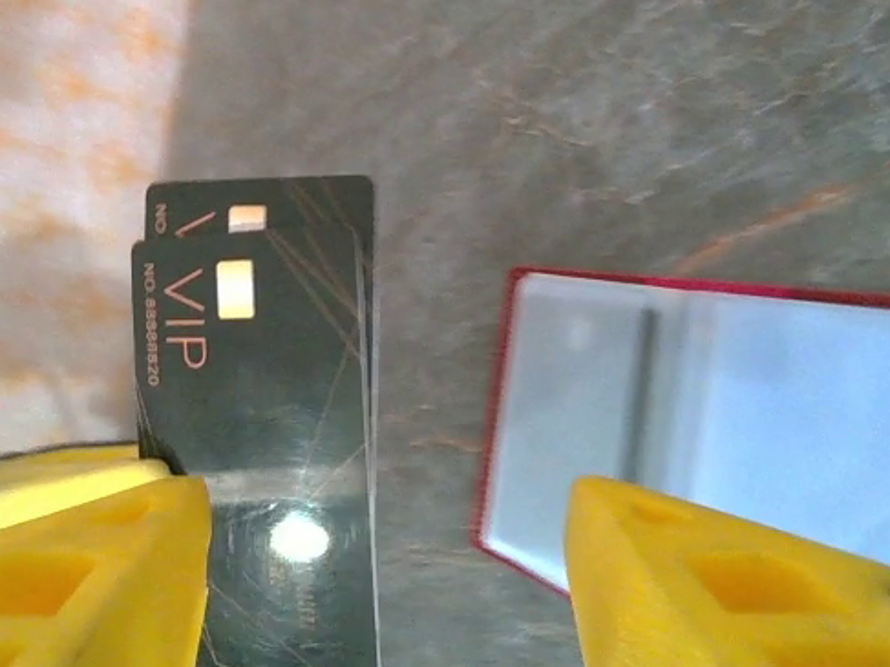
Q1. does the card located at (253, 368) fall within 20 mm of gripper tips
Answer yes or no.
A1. No.

